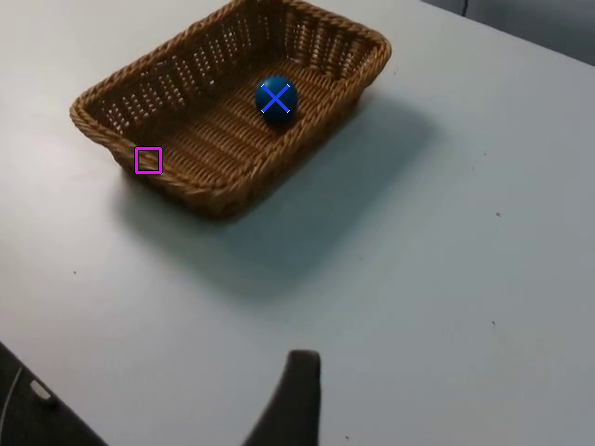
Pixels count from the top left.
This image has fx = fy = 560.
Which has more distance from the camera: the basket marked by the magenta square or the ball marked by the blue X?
the ball
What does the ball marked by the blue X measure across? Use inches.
1.8 inches
